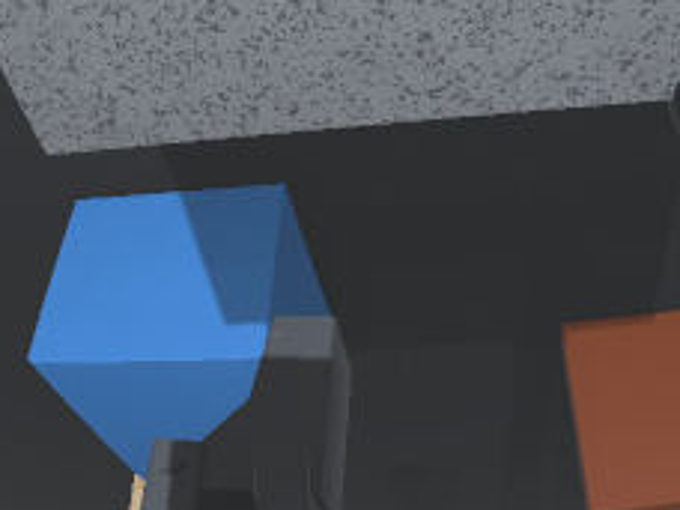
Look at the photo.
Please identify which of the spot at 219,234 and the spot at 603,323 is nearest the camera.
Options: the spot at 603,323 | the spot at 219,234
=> the spot at 219,234
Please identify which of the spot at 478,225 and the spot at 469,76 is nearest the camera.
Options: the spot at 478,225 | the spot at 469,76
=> the spot at 469,76
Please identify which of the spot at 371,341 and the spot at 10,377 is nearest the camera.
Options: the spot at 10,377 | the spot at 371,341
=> the spot at 371,341
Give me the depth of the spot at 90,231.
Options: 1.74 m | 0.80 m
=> 1.74 m
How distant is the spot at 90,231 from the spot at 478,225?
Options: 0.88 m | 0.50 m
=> 0.88 m
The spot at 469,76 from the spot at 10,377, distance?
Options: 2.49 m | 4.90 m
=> 2.49 m
